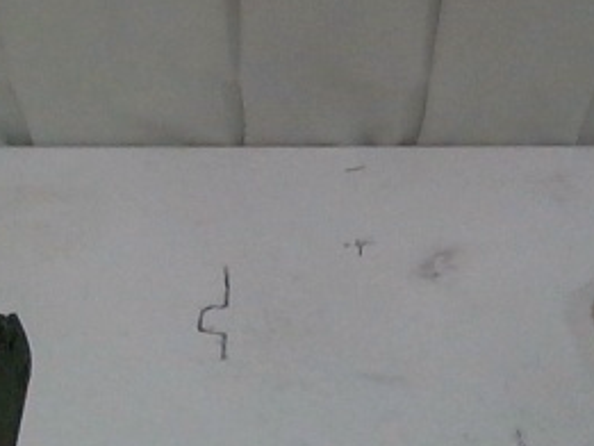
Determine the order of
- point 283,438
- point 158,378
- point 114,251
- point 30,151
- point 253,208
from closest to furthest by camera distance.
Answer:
point 283,438, point 158,378, point 114,251, point 253,208, point 30,151

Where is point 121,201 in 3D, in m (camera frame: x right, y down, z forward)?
(-0.111, -0.014, 0.575)

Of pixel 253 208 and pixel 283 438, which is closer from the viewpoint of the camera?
pixel 283 438

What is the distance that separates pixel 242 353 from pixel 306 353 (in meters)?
0.03

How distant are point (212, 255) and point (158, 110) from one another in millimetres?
123

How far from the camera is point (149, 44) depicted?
1.834 feet

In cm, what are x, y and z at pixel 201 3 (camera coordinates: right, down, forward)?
(-5.8, -13.3, 54.1)

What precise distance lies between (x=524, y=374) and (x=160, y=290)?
0.647ft

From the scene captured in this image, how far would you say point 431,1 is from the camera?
0.54 m

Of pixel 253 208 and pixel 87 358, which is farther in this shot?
pixel 253 208

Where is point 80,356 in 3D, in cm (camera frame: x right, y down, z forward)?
(-10.9, 6.6, 46.6)

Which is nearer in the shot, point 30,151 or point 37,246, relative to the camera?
point 37,246

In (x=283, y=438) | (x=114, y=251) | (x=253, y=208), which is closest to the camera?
(x=283, y=438)

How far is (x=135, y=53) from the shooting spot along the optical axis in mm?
564

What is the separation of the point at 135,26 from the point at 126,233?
0.414 ft

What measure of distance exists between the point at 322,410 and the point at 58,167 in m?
0.27

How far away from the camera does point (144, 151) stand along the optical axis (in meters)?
0.62

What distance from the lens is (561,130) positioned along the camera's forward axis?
24.01 inches

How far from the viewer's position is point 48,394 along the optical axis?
1.458ft

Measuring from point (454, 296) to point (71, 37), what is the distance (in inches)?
10.92

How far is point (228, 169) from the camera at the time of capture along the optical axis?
0.60 m

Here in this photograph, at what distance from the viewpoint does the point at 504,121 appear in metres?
0.60

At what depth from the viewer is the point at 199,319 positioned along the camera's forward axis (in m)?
0.49
